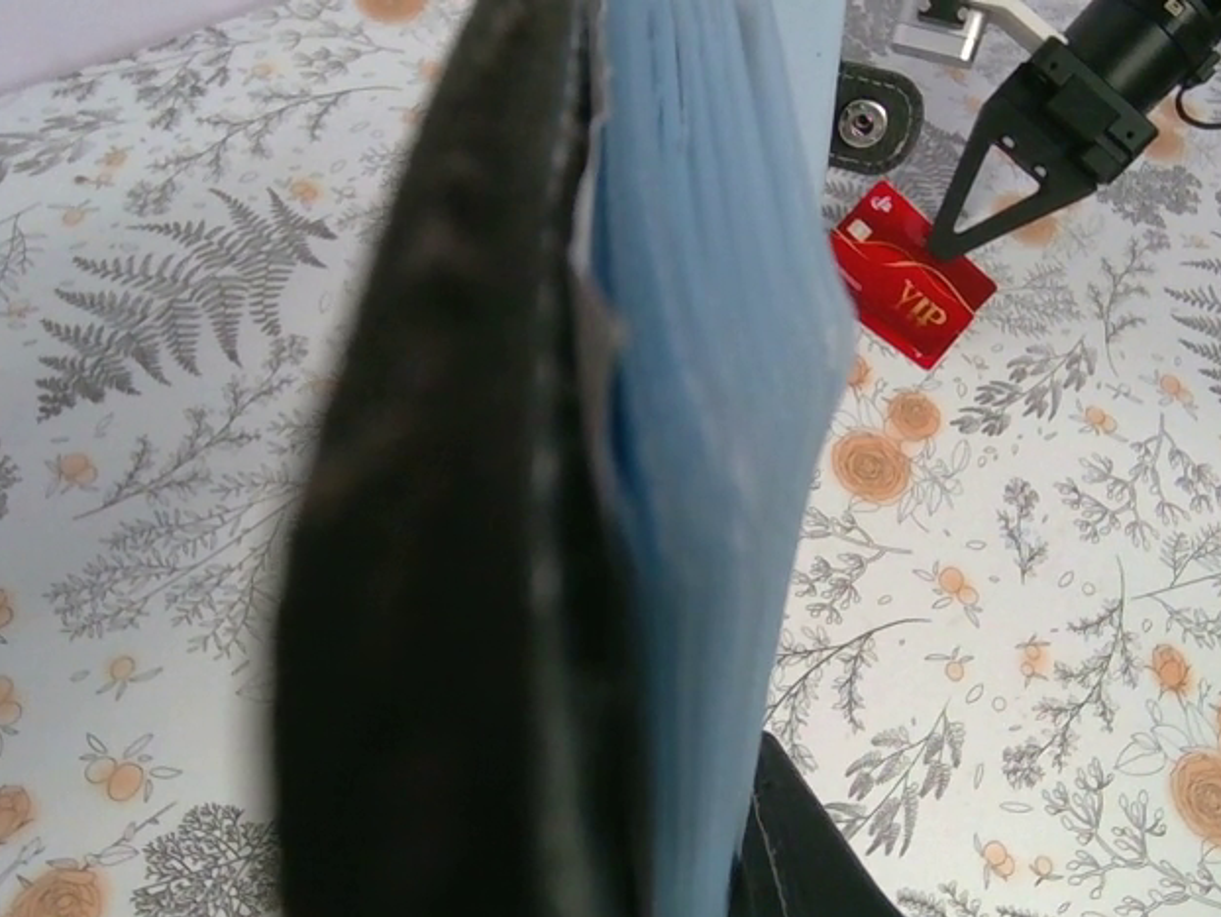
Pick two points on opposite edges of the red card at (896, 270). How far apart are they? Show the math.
True span: about 8.6 cm
Endpoints: (843, 221), (960, 331)
Span in the image = sqrt((960 - 843)^2 + (331 - 221)^2) = 161 px
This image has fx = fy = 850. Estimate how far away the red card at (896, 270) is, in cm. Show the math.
Depth = focal length * true span / span in the image = 850 * 8.6 / 161 = 45.4 cm
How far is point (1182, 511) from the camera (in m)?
0.428
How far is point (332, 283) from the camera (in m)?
0.415
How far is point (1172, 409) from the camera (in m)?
0.458
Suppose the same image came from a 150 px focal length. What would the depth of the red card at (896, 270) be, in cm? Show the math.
Depth = focal length * true span / span in the image = 150 * 8.6 / 161 = 8.0 cm
